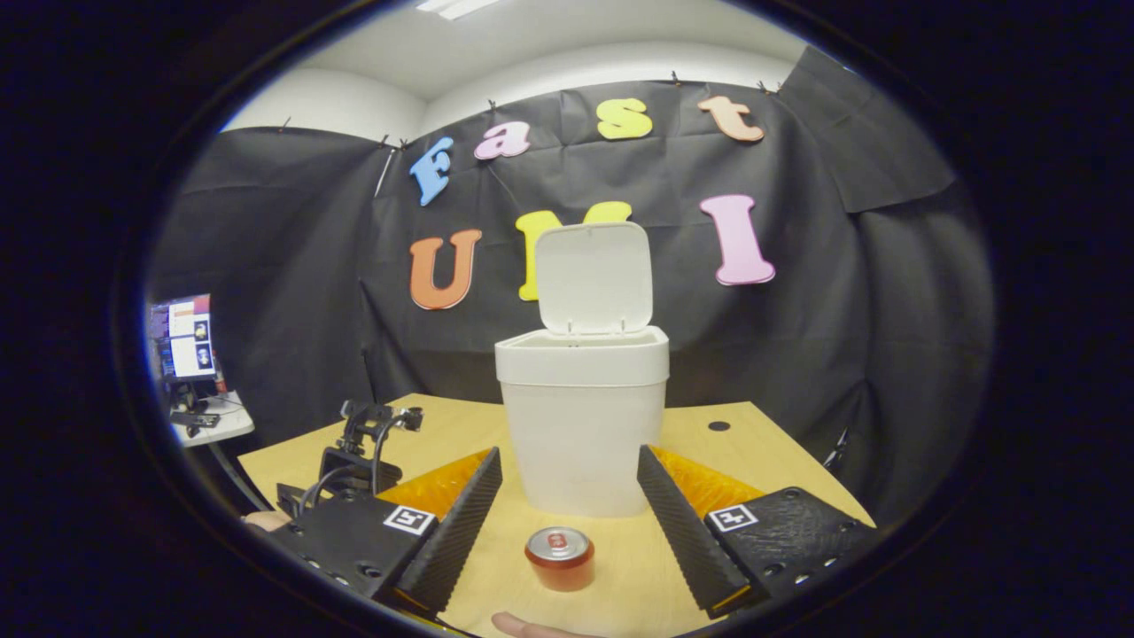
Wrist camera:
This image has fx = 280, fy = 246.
Exceeds 8 cm in width: the bin lid located at <592, 255>? Write 1 for yes and 0 for no. Answer: 1
